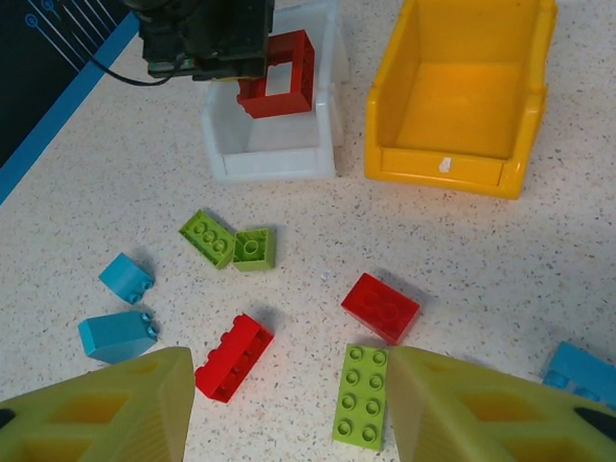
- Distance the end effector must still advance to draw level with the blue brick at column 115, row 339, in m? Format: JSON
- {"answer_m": 0.189}
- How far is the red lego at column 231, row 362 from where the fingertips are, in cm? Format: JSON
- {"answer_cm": 22.4}
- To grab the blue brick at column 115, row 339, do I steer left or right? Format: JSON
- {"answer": "left"}
